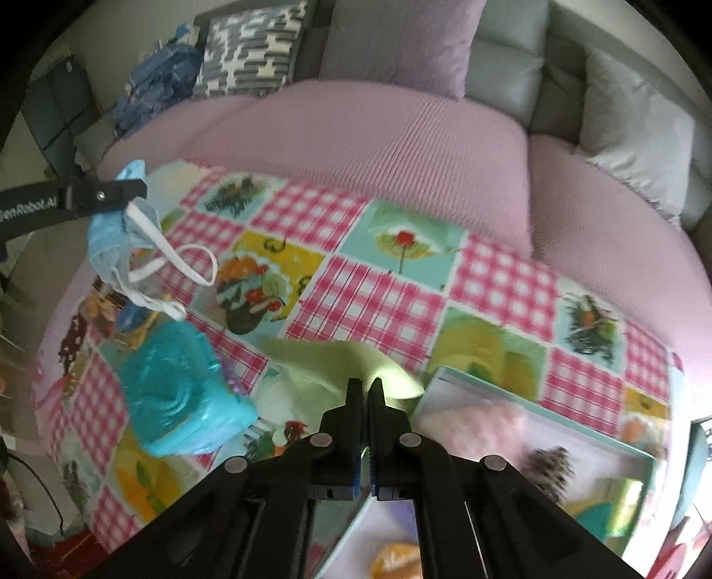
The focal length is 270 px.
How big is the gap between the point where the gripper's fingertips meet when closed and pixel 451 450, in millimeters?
72

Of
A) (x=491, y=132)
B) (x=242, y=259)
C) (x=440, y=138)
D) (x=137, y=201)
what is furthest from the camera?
(x=491, y=132)

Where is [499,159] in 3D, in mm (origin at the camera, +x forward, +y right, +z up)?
(379, 244, 272)

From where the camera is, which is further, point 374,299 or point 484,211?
point 484,211

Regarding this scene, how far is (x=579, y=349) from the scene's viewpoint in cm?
21.9

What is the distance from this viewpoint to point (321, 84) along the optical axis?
54.6cm

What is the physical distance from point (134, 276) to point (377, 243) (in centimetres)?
22.6

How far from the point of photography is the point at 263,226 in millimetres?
299

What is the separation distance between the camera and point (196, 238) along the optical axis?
0.298 meters

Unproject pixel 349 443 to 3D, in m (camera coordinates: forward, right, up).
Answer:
(0.079, -0.004, -0.041)

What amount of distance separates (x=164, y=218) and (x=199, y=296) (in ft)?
0.628

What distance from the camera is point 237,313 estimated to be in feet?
0.825

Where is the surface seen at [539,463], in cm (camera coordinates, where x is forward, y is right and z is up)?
(13.5, 12.0, -10.0)

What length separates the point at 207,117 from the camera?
54.3 cm

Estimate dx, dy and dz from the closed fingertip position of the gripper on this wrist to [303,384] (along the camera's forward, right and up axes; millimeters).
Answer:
(92, -49, -22)

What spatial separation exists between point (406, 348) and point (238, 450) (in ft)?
0.561

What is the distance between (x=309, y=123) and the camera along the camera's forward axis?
16.92 inches

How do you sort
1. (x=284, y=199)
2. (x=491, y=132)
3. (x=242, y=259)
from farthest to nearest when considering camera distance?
(x=491, y=132) > (x=284, y=199) > (x=242, y=259)

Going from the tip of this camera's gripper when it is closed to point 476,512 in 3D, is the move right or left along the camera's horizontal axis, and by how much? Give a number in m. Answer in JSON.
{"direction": "right", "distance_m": 0.032}

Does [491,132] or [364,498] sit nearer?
[364,498]

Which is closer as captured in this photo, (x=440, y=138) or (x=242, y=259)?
(x=242, y=259)

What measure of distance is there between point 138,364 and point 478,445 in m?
0.229

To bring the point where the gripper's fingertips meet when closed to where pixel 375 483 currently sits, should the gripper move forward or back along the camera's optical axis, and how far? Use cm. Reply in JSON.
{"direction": "back", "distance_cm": 6.0}

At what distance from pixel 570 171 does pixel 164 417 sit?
70.6cm

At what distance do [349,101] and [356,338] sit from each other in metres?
0.536

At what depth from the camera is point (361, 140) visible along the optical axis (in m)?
0.387

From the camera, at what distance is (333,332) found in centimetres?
24.1
